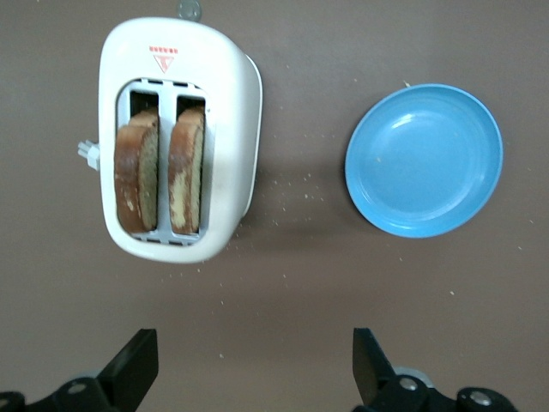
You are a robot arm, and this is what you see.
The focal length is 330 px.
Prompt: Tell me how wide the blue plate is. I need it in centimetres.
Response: 19.7cm or so.

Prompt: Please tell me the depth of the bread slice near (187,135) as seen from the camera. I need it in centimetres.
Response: Close to 25.6cm.

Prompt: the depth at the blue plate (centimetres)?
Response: About 44.3cm from the camera.

